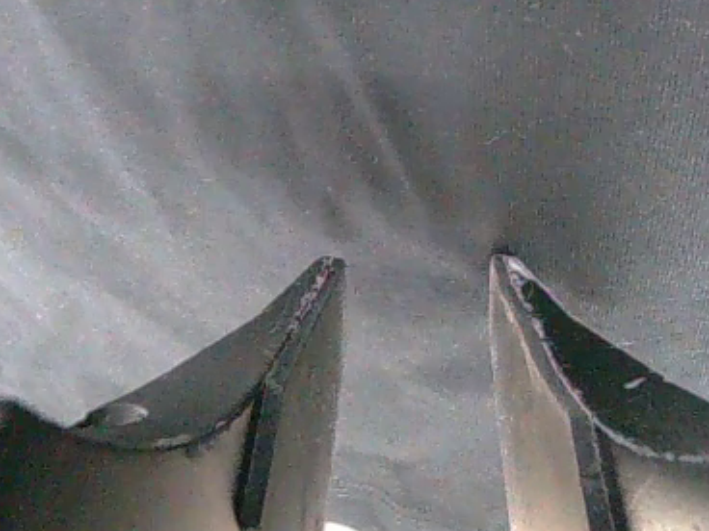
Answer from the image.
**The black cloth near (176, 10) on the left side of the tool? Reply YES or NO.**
YES

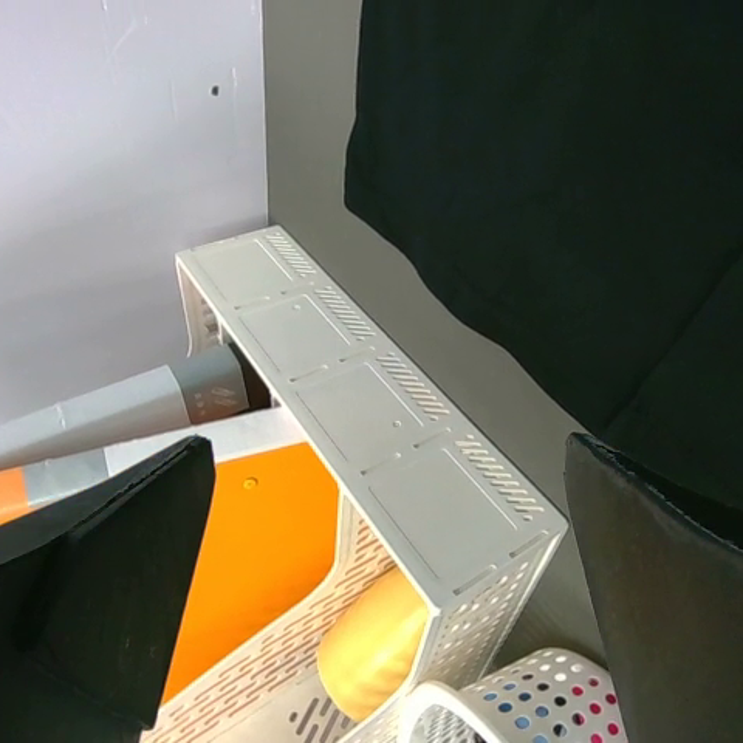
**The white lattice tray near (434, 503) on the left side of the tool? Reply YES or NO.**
NO

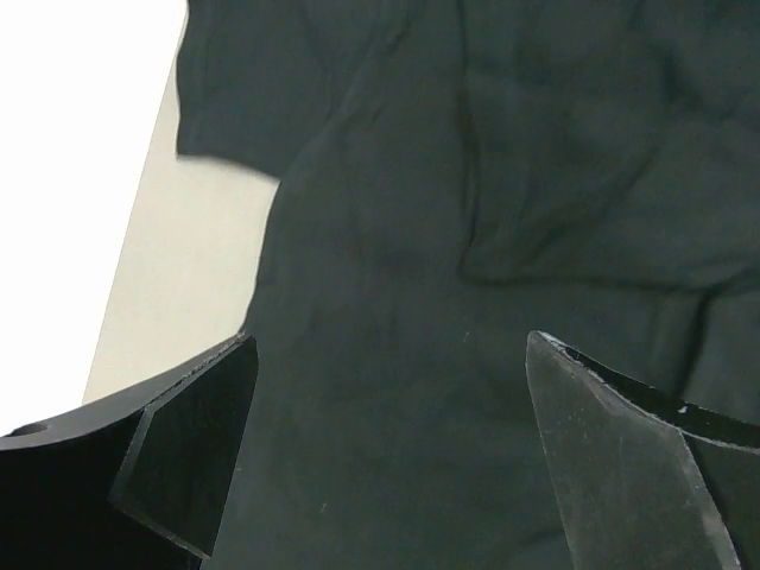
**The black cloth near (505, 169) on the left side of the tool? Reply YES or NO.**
NO

